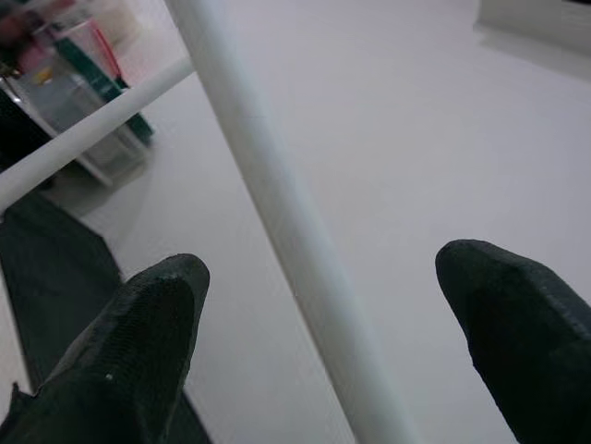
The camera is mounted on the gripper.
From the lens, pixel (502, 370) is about 0.073 metres away.
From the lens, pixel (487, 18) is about 0.857 metres away.
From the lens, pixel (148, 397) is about 0.064 metres away.
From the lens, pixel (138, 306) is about 0.071 metres away.
